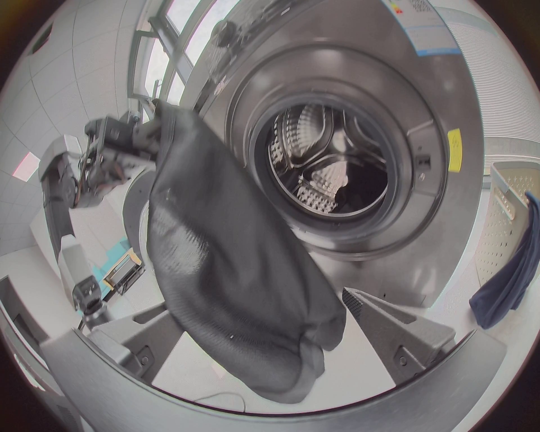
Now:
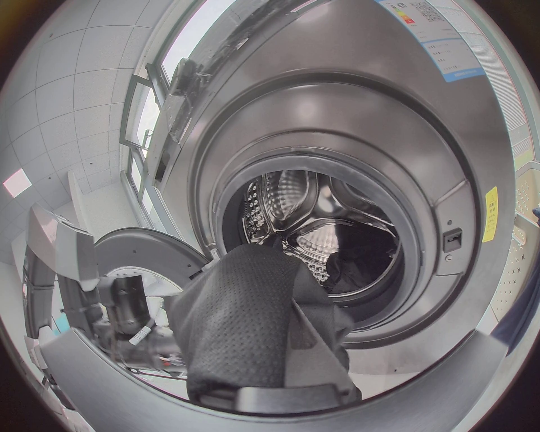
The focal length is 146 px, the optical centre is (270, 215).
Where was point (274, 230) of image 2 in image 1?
[291, 166]
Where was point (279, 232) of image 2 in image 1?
[295, 168]
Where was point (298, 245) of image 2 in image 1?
[312, 180]
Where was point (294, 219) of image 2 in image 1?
[310, 156]
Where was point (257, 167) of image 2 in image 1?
[289, 101]
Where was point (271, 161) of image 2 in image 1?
[299, 97]
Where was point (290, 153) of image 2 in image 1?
[313, 93]
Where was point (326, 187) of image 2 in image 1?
[342, 130]
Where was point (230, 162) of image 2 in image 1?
[266, 98]
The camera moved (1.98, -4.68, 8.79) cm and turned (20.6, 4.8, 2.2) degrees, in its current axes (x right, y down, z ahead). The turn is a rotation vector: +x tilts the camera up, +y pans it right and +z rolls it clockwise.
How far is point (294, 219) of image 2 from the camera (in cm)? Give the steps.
Match in image 1: (310, 156)
Lens distortion: small
Corrected for the turn = (310, 156) rotated by (-20.6, -4.8, -2.2) degrees = (293, 211)
Parallax in y = 211 − 219 = -8 px, too small to triangulate
Depth by eye ≈ 51.3 cm
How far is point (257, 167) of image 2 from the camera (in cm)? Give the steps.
Match in image 1: (289, 101)
Lens distortion: too large to triangulate
Depth by eye ≈ 15.8 cm
